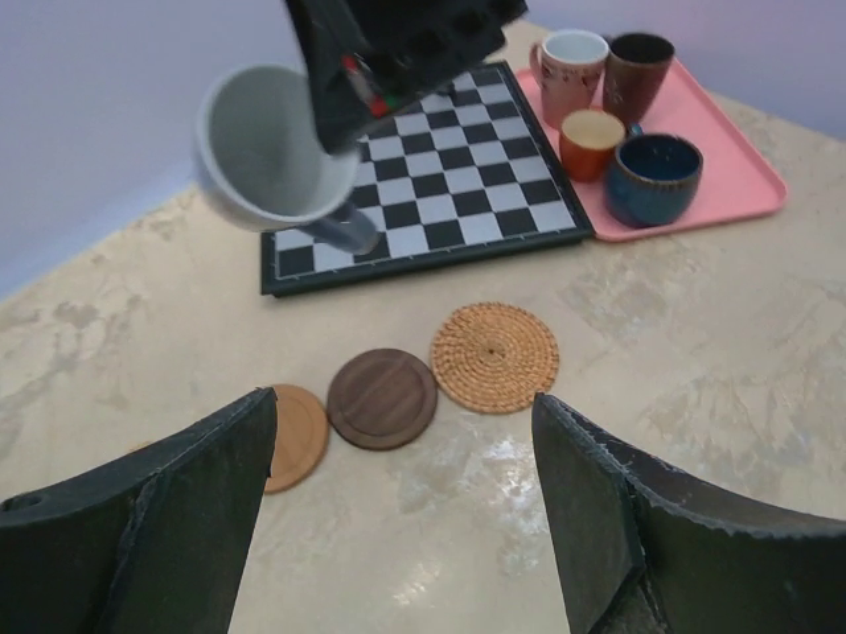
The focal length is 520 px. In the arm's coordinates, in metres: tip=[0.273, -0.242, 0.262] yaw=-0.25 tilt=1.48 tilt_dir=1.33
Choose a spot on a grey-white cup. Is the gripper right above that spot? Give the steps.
Grey-white cup: at (269, 177)
Where the gripper would land: (448, 575)
Offset right in the image: about -0.076 m
Offset up in the image: about 0.147 m
Image right, in the arm's axes = (cos(yaw), sin(yaw)) = (cos(-0.25), sin(-0.25)) = (0.969, -0.247)
Image up, in the arm's axes = (-sin(yaw), cos(yaw)) = (0.247, 0.969)
Move = offset right * image right + offset up * image up = -0.076 * (0.969, -0.247) + 0.147 * (0.247, 0.969) = (-0.037, 0.161) m
Target = tip + move = (0.273, -0.242) + (-0.037, 0.161) = (0.236, -0.081) m
Distance to move = sqrt((-0.037)^2 + 0.161^2) = 0.165 m
Lined up (within 0.02 m)? 0.165 >= 0.02, so no
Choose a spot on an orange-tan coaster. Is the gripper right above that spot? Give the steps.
Orange-tan coaster: at (300, 415)
Where the gripper would land: (448, 575)
Offset right in the image: about -0.114 m
Offset up in the image: about 0.118 m
Image right, in the arm's axes = (cos(yaw), sin(yaw)) = (cos(-0.25), sin(-0.25)) = (0.969, -0.247)
Image up, in the arm's axes = (-sin(yaw), cos(yaw)) = (0.247, 0.969)
Move = offset right * image right + offset up * image up = -0.114 * (0.969, -0.247) + 0.118 * (0.247, 0.969) = (-0.081, 0.142) m
Target = tip + move = (0.273, -0.242) + (-0.081, 0.142) = (0.192, -0.100) m
Distance to move = sqrt((-0.081)^2 + 0.142^2) = 0.163 m
Lined up (within 0.02 m)? 0.163 >= 0.02, so no
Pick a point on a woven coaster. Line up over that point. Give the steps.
Woven coaster: at (495, 353)
Where the gripper would land: (448, 575)
Offset right in the image: about 0.045 m
Offset up in the image: about 0.169 m
Image right, in the arm's axes = (cos(yaw), sin(yaw)) = (cos(-0.25), sin(-0.25)) = (0.969, -0.247)
Image up, in the arm's axes = (-sin(yaw), cos(yaw)) = (0.247, 0.969)
Move = offset right * image right + offset up * image up = 0.045 * (0.969, -0.247) + 0.169 * (0.247, 0.969) = (0.085, 0.153) m
Target = tip + move = (0.273, -0.242) + (0.085, 0.153) = (0.358, -0.089) m
Distance to move = sqrt(0.085^2 + 0.153^2) = 0.175 m
Already lined up (within 0.02 m)? 0.175 >= 0.02, so no
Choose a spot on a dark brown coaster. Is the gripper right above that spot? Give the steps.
Dark brown coaster: at (384, 395)
Where the gripper would land: (448, 575)
Offset right in the image: about -0.047 m
Offset up in the image: about 0.133 m
Image right, in the arm's axes = (cos(yaw), sin(yaw)) = (cos(-0.25), sin(-0.25)) = (0.969, -0.247)
Image up, in the arm's axes = (-sin(yaw), cos(yaw)) = (0.247, 0.969)
Move = offset right * image right + offset up * image up = -0.047 * (0.969, -0.247) + 0.133 * (0.247, 0.969) = (-0.013, 0.140) m
Target = tip + move = (0.273, -0.242) + (-0.013, 0.140) = (0.260, -0.102) m
Distance to move = sqrt((-0.013)^2 + 0.140^2) = 0.141 m
Lined up (within 0.02 m)? 0.141 >= 0.02, so no
